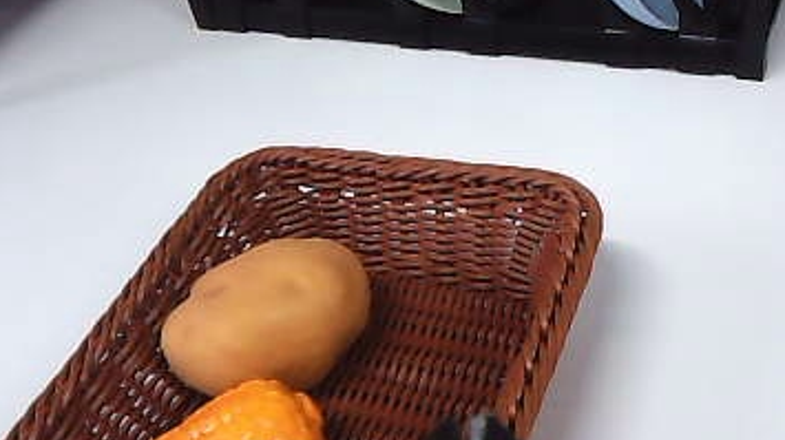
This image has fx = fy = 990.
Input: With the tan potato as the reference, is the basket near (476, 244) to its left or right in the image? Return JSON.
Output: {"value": "right"}
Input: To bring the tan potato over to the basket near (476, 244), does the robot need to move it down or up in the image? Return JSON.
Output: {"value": "up"}
